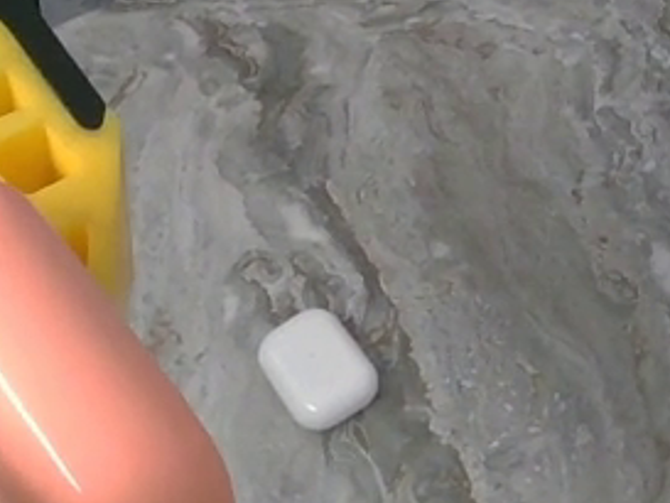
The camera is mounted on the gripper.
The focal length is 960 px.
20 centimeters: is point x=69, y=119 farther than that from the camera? No
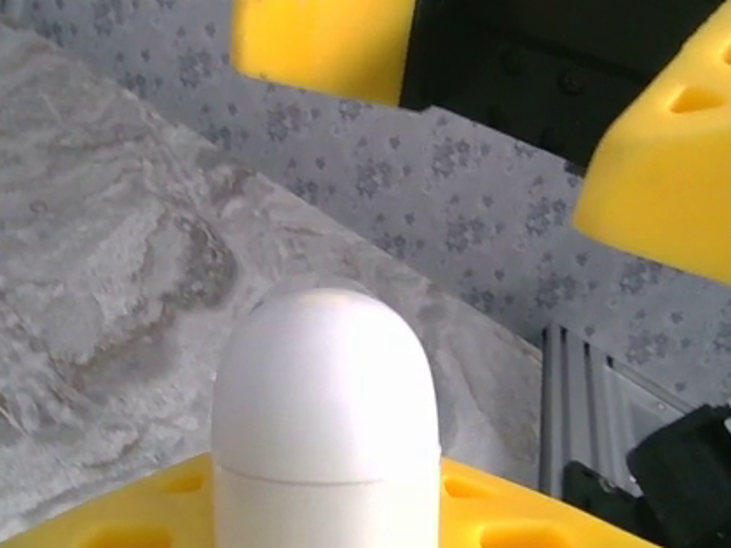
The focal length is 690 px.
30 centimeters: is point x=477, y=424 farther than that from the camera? Yes
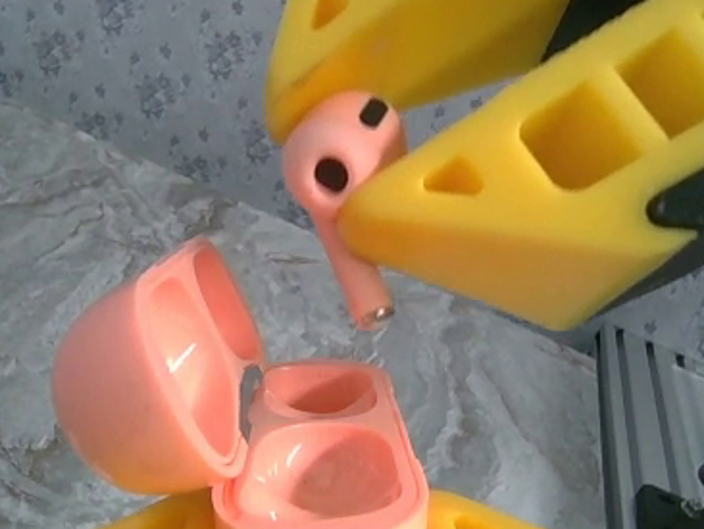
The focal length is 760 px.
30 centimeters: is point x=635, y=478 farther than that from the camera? Yes
